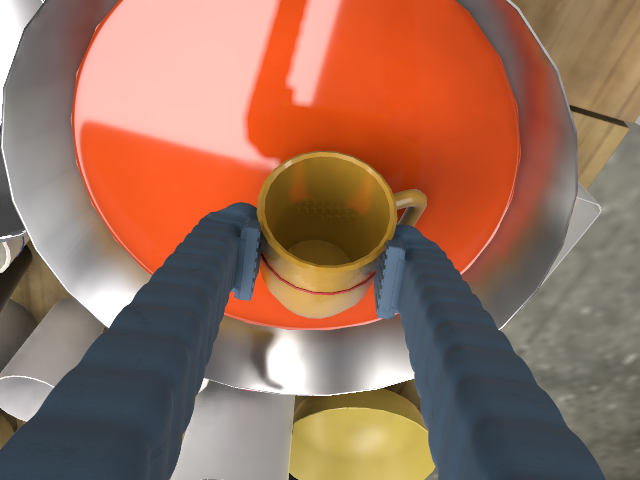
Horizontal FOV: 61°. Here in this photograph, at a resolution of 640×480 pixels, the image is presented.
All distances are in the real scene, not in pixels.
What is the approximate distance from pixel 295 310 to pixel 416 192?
3.95 inches

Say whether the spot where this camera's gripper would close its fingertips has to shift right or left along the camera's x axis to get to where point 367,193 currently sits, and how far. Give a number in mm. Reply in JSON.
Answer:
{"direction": "right", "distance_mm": 28}

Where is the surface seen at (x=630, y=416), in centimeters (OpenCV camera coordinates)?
(115.6, 65.7, 202.9)

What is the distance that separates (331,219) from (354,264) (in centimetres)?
9.4

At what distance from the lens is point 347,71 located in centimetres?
30.7

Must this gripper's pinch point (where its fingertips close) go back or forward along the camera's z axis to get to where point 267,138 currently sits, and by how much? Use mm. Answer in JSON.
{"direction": "forward", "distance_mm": 32}

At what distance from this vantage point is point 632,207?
1471 mm

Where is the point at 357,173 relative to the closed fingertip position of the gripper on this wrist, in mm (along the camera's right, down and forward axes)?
(22, -48, 7)

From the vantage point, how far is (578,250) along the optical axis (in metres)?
1.570

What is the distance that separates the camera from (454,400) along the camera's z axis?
13.2 cm

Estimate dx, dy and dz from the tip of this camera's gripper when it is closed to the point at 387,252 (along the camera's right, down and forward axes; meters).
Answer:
(0.034, -0.004, -0.034)

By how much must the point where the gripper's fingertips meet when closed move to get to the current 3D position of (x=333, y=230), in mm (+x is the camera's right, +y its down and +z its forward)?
(10, -17, 67)

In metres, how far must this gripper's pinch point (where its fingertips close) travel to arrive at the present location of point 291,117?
0.088

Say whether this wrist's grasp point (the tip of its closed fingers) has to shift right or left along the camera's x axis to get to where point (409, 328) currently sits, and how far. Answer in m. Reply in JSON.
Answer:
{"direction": "right", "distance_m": 0.037}

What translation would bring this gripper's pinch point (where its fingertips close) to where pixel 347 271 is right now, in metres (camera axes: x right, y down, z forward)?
(0.014, 0.006, -0.028)

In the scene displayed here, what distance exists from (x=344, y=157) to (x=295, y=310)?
0.096 metres

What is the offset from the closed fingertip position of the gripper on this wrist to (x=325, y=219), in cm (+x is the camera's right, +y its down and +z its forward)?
(0.4, -2.4, 6.2)

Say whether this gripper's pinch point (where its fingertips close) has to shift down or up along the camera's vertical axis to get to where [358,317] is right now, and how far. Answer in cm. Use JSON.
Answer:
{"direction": "down", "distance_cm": 5.0}

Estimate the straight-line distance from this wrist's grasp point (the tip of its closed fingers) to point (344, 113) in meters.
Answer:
0.089

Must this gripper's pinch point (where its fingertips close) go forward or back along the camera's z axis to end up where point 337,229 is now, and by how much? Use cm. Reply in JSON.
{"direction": "forward", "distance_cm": 6.5}
